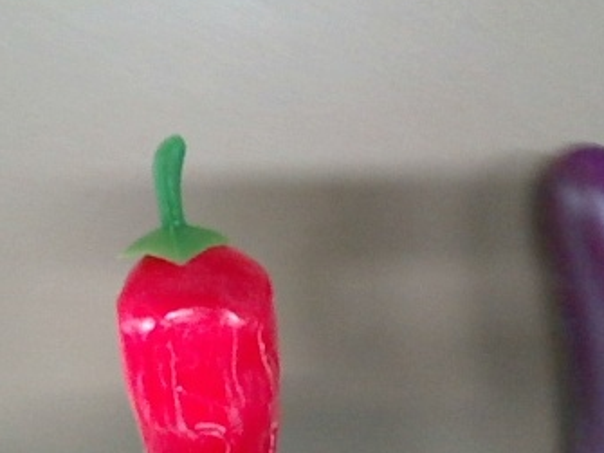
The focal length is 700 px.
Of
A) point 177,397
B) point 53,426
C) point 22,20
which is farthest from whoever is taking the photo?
point 53,426

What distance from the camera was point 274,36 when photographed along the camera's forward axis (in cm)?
22.5

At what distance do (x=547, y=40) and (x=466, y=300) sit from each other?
0.293 feet

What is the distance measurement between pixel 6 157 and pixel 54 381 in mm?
83

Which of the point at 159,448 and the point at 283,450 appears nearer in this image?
the point at 159,448

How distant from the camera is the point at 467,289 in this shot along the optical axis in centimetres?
24.5

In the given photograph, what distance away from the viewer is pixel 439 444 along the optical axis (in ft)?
0.848

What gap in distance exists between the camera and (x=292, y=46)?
0.225m

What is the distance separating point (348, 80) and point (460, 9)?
41 mm

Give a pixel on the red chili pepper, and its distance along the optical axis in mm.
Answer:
(201, 372), 123 mm

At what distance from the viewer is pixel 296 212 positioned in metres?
0.237

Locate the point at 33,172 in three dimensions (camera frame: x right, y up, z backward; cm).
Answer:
(-9.1, 1.8, -23.2)

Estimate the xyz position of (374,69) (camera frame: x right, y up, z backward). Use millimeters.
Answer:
(23, 50, -228)

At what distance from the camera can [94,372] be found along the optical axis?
9.81 inches

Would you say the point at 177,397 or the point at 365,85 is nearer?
the point at 177,397

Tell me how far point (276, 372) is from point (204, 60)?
0.416 feet

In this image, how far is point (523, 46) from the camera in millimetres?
228

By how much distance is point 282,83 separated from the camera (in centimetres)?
22.8
